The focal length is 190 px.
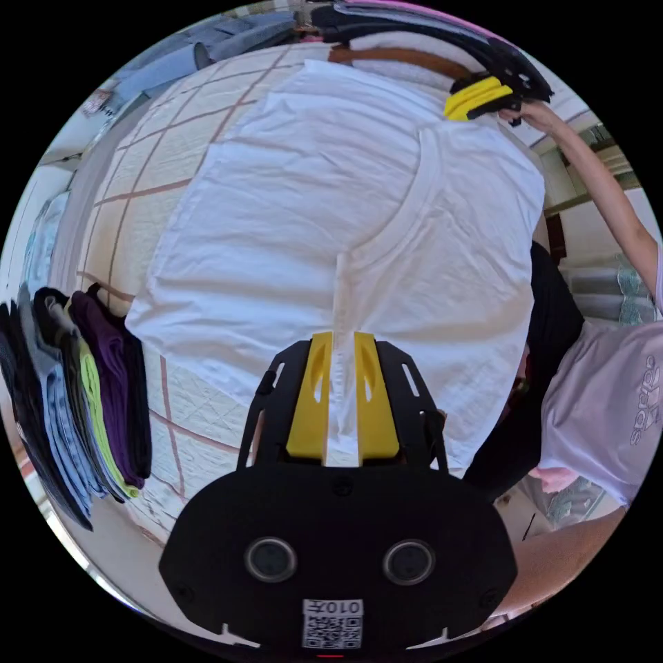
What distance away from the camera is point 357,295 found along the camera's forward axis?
230 millimetres

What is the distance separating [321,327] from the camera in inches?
9.41

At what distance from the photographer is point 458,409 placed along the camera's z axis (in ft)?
0.82
